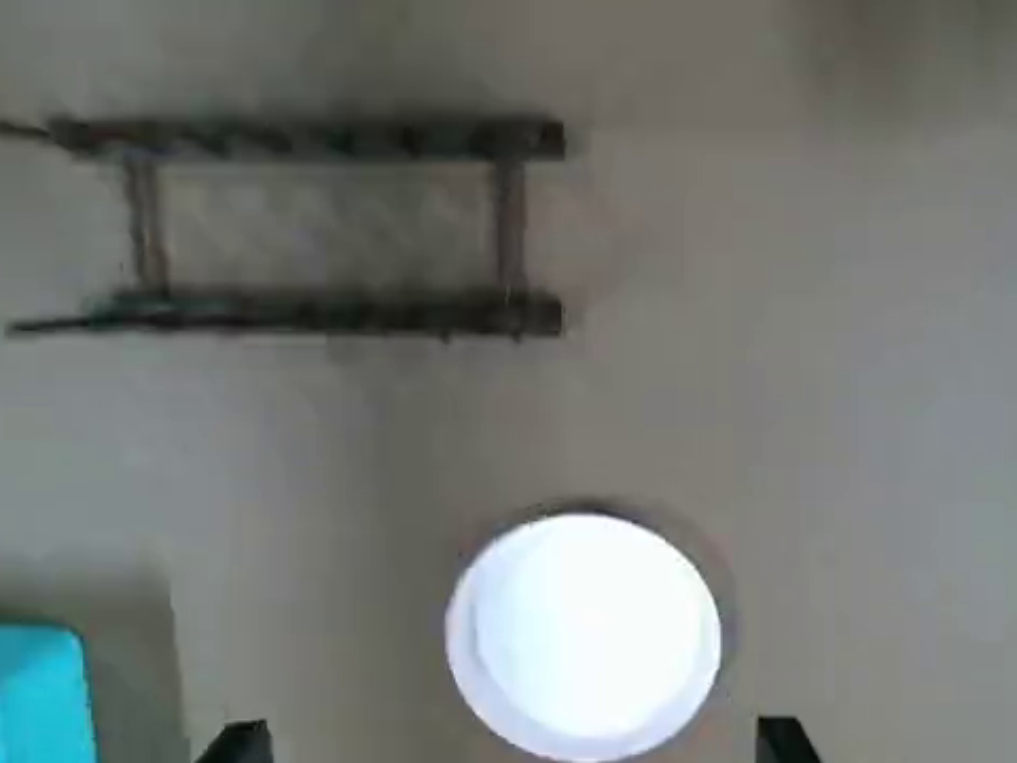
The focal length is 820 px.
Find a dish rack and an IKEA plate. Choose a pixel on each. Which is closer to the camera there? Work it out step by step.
Dish rack: pixel (299, 227), depth ≈ 52.5 cm
IKEA plate: pixel (581, 636), depth ≈ 57.9 cm
Depths: 52.5 < 57.9
Closer: dish rack
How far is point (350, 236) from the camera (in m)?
0.525
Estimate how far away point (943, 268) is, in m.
0.511
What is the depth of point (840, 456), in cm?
54.1
